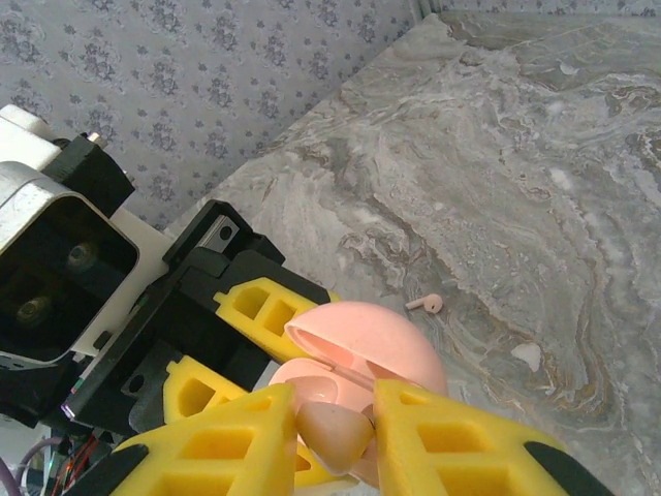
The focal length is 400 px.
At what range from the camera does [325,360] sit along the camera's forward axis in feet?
0.339

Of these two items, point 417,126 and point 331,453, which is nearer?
point 331,453

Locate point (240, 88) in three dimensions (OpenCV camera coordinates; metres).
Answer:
(-0.152, -0.265, 0.666)

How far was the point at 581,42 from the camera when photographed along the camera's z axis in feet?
1.588

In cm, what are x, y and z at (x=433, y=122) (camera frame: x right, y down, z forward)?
(13.0, -16.1, 51.4)

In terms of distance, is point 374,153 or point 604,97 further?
point 374,153

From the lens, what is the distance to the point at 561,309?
0.981ft

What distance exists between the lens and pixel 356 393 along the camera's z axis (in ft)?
0.310

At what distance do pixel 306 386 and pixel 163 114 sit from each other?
0.634 meters

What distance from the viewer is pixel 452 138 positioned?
476 mm

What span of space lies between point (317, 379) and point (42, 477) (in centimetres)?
49.6

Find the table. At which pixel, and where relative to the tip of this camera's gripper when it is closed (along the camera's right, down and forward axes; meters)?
[537, 155], offset (0.206, -0.129, 0.310)

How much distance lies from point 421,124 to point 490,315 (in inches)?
11.56

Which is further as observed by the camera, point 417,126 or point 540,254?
point 417,126

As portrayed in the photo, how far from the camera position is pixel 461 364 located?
30.6 cm

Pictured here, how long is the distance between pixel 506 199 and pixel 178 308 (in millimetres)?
328

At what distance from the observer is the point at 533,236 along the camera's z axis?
0.348m

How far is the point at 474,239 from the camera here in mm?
373

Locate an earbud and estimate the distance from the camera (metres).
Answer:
(333, 435), 0.086 metres
